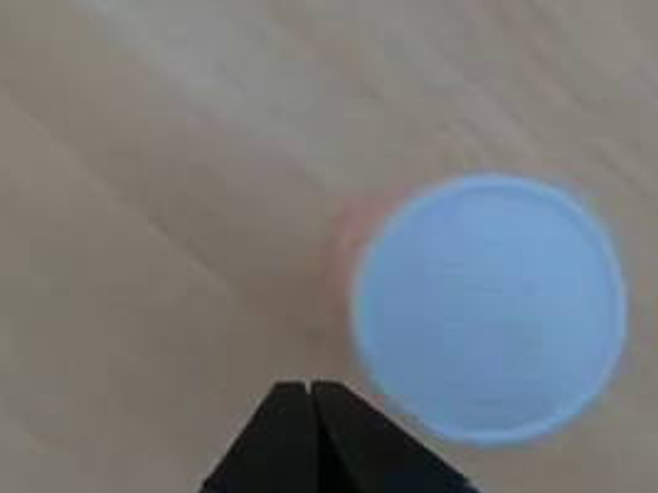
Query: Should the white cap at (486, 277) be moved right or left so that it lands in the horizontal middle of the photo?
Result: left
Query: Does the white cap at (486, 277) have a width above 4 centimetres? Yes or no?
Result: no
